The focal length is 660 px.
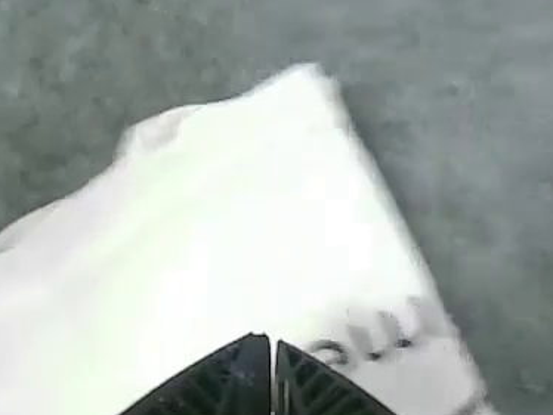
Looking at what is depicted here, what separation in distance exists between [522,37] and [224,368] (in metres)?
0.137

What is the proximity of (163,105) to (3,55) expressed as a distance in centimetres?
4.2

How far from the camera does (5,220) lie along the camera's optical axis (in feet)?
0.600

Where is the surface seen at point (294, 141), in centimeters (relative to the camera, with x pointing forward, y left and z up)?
(18.9, -0.5, 1.9)

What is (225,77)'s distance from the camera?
0.614 feet

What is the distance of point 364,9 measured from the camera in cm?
19.0

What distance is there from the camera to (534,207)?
0.199m

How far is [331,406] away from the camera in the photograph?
0.109m

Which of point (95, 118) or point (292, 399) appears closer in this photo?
point (292, 399)

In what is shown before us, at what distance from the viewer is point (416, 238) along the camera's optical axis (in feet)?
0.640

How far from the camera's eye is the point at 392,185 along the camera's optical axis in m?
0.194

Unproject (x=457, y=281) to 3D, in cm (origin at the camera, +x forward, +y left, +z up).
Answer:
(19.7, -5.5, -2.2)

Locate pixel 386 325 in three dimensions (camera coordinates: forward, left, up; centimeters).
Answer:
(18.9, -3.2, -3.4)

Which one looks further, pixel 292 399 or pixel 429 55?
pixel 429 55

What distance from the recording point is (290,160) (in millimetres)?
188

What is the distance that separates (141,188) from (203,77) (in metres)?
0.035

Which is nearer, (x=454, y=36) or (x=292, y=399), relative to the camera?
(x=292, y=399)

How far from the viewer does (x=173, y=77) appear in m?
0.186

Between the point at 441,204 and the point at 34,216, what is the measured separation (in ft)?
0.373

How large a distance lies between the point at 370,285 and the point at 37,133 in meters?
0.100

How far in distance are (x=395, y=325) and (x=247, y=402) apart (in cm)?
8.3
